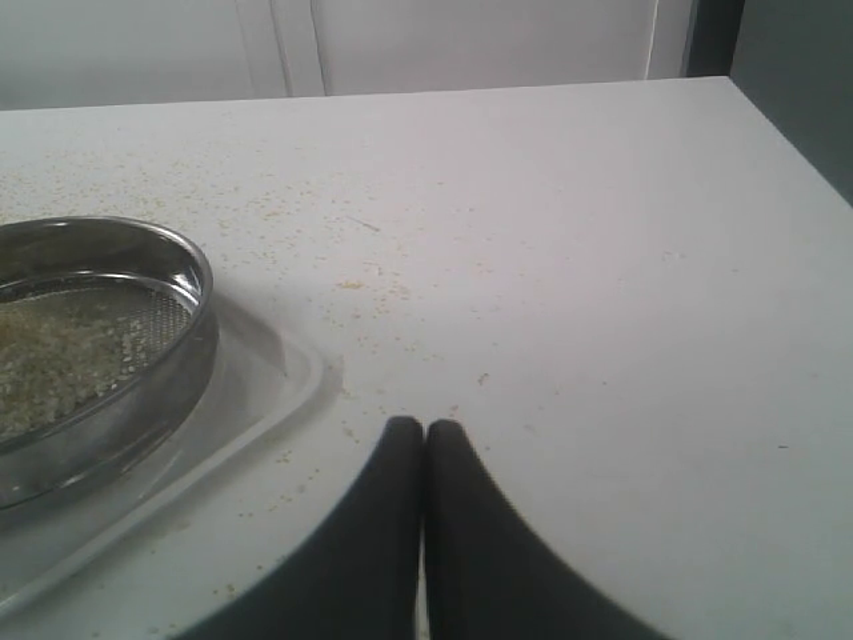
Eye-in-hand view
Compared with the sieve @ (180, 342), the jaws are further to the right in the image.
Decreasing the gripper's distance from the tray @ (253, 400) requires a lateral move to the left.
